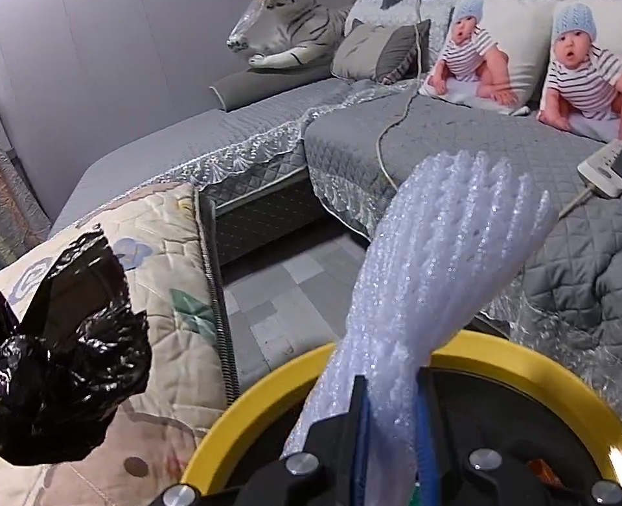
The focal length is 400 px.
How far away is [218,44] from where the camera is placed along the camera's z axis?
187.8cm

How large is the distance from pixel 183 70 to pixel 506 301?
6.422 ft

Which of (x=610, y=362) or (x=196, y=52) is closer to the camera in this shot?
(x=610, y=362)

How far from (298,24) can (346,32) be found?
0.251 m

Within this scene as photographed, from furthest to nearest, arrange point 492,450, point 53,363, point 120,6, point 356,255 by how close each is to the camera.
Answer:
point 120,6
point 356,255
point 53,363
point 492,450

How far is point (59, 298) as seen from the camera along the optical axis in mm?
114

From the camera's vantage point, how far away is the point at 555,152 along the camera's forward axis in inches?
25.67

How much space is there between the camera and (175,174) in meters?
1.176

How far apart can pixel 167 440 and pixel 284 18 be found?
1.954 metres

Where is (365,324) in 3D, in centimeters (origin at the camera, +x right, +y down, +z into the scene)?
(1.7, 2.2, 12.4)

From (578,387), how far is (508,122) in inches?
32.20

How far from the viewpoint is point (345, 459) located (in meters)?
0.078

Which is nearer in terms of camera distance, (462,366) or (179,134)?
(462,366)

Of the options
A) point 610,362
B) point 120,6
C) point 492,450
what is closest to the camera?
point 492,450

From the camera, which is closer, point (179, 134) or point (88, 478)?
point (88, 478)

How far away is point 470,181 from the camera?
12.5 cm

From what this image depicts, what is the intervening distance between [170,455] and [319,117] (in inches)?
43.63

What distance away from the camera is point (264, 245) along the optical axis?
4.620ft

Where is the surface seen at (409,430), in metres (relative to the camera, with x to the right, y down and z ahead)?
(0.026, 0.050, 0.102)

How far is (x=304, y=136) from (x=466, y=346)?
106.9 cm

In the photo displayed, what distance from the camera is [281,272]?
1.333m

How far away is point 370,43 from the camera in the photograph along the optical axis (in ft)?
5.000

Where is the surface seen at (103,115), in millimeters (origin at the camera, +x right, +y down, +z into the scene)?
(-1123, -727, 1815)
